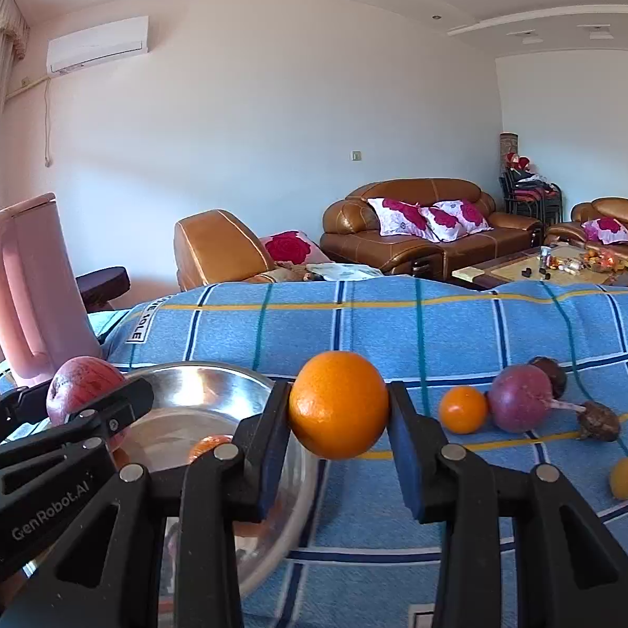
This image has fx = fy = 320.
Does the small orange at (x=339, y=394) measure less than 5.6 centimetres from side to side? yes
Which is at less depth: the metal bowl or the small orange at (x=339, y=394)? the small orange
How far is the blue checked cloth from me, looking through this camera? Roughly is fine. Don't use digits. thirteen centimetres
